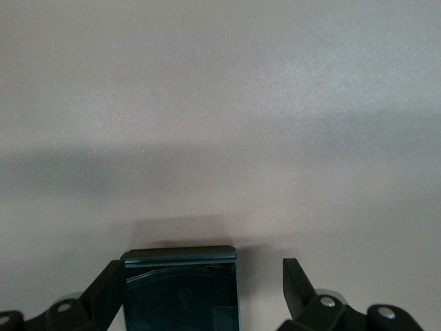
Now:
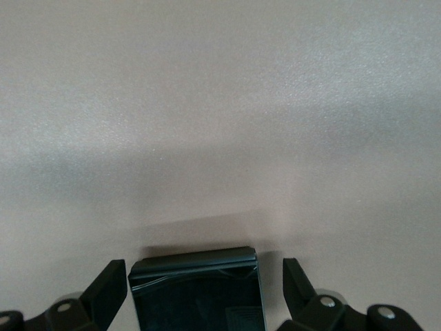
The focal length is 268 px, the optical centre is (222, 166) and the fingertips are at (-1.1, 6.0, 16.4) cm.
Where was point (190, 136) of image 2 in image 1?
[177, 140]
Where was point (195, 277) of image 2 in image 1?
[179, 274]
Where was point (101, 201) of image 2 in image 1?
[92, 196]
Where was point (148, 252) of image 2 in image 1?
[135, 245]
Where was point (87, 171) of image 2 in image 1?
[79, 168]
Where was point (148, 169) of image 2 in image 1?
[137, 168]
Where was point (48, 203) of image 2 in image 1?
[41, 196]
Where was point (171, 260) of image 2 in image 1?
[157, 253]
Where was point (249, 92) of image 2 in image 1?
[232, 102]
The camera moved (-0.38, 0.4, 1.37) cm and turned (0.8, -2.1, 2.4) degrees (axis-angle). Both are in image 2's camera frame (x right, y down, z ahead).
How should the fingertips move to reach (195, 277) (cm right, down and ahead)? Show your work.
In image 1: (179, 274)
Lens distortion: small
Corrected for the turn = (179, 274) rotated by (-0.8, 2.1, -2.4) degrees = (193, 279)
Shift in x = 193 − 195 = -2 px, too small to triangulate
Depth ≈ 14.0 cm
Right of the camera = (x − centre x) × depth ÷ focal length = (195 − 222) × 14.0 ÷ 268 = -1.4 cm
Down from the camera = (y − centre y) × depth ÷ focal length = (277 − 166) × 14.0 ÷ 268 = 5.8 cm
Offset = (right, down, depth) − fingertips = (-1.4, 5.8, 14.0) − (-1.1, 6.0, 16.4) = (-0.3, -0.2, -2.4) cm
Between the fingers? yes
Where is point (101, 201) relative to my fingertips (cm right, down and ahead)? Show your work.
In image 1: (92, 196)
Lens distortion: small
Corrected for the turn = (92, 196) rotated by (-0.8, 2.1, -2.4) degrees = (105, 204)
Shift in x = 105 − 101 = 4 px, too small to triangulate
Depth ≈ 15.5 cm
Right of the camera = (x − centre x) × depth ÷ focal length = (101 − 222) × 15.5 ÷ 268 = -7.0 cm
Down from the camera = (y − centre y) × depth ÷ focal length = (201 − 166) × 15.5 ÷ 268 = 2.0 cm
Offset = (right, down, depth) − fingertips = (-7.0, 2.0, 15.5) − (-1.1, 6.0, 16.4) = (-5.9, -4.0, -0.9) cm
Between the fingers? no
